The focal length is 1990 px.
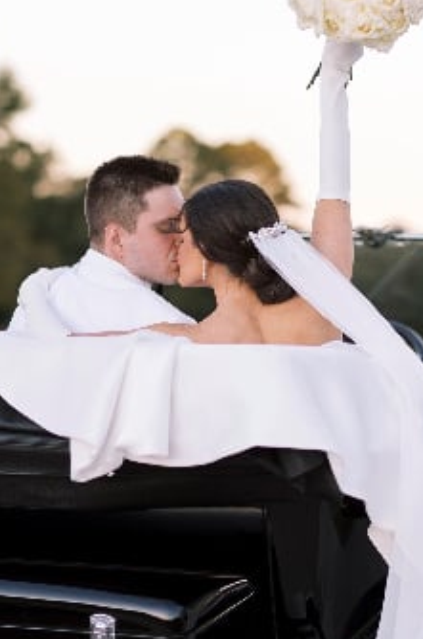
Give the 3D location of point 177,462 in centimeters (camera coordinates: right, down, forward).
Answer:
(-6, 25, 354)

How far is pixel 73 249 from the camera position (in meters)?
60.0

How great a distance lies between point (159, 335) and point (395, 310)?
9.74 ft

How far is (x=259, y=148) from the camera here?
5778cm

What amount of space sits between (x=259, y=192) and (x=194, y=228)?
0.48ft

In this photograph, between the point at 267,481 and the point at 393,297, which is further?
the point at 393,297

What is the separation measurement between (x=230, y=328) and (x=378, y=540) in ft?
1.79

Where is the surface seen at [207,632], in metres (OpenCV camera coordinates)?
(-0.01, 0.57, 3.61)

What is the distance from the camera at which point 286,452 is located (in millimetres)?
3494

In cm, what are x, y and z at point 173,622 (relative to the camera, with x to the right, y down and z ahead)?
(-7, 54, 354)

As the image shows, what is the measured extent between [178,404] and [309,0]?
955 mm

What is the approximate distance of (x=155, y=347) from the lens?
139 inches

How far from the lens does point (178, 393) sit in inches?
138

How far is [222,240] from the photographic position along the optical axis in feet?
12.7

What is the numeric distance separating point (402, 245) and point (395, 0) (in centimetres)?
272

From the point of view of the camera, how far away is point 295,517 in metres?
3.76

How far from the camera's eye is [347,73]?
406 centimetres

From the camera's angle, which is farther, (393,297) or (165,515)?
(393,297)

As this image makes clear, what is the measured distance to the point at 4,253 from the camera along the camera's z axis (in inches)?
2042

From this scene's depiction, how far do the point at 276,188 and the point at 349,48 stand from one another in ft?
159

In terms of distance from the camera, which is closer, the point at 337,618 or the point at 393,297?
the point at 337,618
